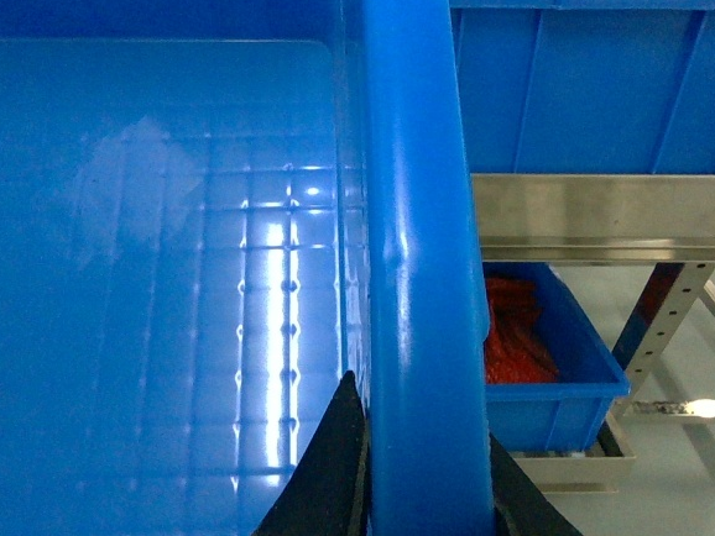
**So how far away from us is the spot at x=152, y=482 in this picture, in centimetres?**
21

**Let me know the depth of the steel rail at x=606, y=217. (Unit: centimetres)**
51

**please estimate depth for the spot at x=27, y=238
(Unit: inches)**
10

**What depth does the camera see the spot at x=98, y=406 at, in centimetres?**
22

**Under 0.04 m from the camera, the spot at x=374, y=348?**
No.

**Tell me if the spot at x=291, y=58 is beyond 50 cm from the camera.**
No.

